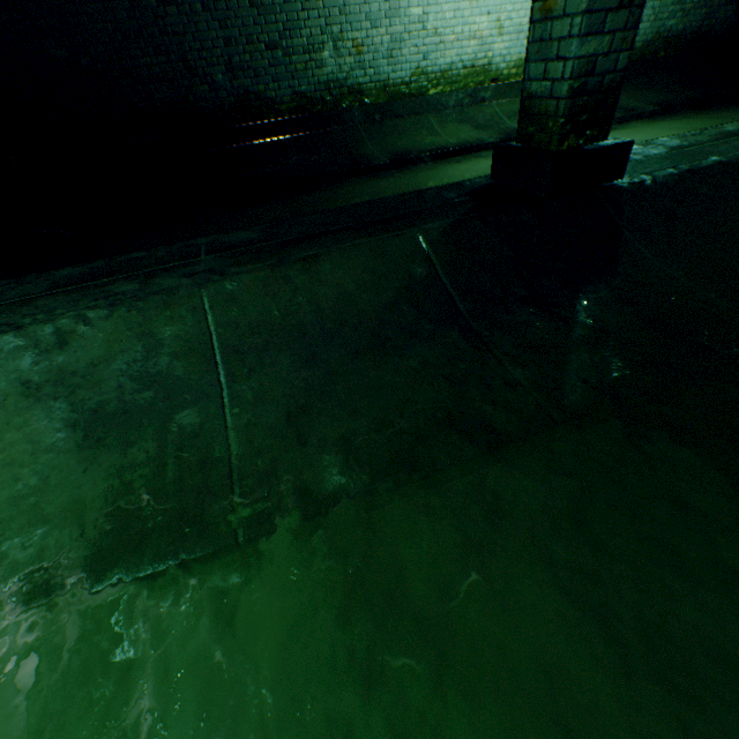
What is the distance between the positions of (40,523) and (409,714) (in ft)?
4.53

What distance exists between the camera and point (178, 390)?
66.7 inches

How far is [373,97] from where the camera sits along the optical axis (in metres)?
6.15

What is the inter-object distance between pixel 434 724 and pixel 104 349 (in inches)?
76.3

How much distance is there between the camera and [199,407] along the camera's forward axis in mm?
1645

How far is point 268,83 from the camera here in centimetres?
560

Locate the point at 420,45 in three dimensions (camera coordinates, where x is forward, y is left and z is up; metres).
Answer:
(5.95, -0.83, 5.21)

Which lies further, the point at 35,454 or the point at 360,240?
the point at 360,240

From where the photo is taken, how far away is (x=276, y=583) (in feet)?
4.02

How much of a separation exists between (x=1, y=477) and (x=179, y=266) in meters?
1.31

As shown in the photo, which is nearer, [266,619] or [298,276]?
[266,619]

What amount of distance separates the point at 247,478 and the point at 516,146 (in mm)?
2780

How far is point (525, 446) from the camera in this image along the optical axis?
148 centimetres

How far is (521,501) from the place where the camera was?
1.35 m

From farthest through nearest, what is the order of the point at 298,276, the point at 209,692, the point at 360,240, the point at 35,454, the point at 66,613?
1. the point at 360,240
2. the point at 298,276
3. the point at 35,454
4. the point at 66,613
5. the point at 209,692

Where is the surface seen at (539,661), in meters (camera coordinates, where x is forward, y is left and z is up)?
(1.00, -0.46, -0.79)

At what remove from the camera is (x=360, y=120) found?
20.3 ft

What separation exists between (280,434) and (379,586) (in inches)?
26.7

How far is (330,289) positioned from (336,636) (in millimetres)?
1520

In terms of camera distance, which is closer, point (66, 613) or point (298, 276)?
point (66, 613)

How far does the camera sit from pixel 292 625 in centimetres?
113

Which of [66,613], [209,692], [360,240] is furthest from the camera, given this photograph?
[360,240]

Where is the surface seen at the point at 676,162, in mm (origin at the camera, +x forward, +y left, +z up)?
(2709, -2248, 1520)
